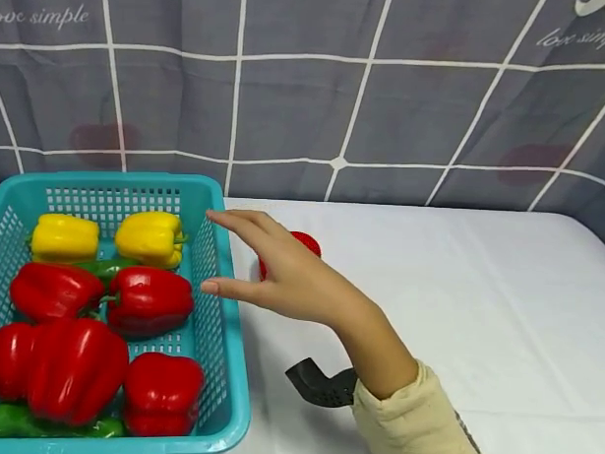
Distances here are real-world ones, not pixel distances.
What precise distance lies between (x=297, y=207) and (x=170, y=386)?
41.3 cm

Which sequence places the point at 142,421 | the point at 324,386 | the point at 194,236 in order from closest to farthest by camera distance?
the point at 142,421, the point at 324,386, the point at 194,236

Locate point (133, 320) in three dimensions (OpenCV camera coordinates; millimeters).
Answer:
(-169, 106, 436)

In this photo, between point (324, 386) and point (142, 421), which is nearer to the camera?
point (142, 421)

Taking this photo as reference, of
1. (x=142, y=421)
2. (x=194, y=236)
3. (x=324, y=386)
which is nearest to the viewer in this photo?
(x=142, y=421)

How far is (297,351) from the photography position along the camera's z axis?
1.657 feet

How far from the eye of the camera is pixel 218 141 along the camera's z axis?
612mm

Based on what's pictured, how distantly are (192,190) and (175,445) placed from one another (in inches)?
12.66

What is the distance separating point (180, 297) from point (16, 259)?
19.7 cm

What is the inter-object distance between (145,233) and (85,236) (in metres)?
0.073

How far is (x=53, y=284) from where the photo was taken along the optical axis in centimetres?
41.0

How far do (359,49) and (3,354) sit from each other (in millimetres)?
523

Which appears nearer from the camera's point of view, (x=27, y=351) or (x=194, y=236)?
(x=27, y=351)

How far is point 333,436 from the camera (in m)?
0.447

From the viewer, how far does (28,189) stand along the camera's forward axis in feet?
1.597

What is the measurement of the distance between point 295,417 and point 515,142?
50.7 cm

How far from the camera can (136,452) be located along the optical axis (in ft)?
0.984

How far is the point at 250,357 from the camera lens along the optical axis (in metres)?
0.486

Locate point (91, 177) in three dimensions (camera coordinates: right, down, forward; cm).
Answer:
(-25.4, -6.8, 51.2)

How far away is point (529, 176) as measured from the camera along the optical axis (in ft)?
2.517

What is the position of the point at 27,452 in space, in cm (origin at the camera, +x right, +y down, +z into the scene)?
(-18.8, 17.6, 28.2)

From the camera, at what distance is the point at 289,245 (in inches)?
14.69
